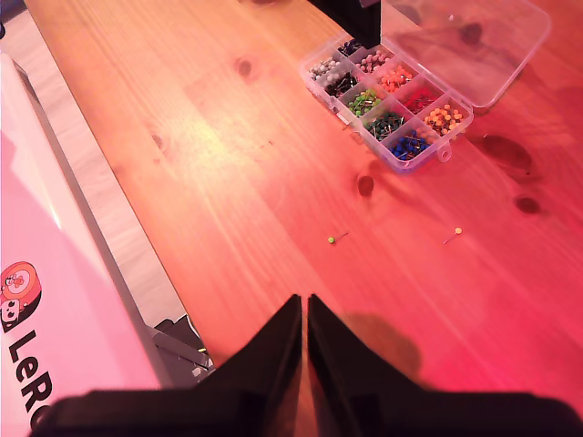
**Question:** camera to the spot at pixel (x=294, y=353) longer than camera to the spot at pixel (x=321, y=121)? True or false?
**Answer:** False.

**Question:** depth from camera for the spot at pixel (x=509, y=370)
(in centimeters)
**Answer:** 22.5

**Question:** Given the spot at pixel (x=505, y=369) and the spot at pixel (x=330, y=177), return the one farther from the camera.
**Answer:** spot at pixel (x=330, y=177)

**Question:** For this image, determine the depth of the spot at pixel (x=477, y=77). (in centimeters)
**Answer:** 30.4

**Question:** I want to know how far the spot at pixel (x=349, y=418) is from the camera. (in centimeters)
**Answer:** 7.3

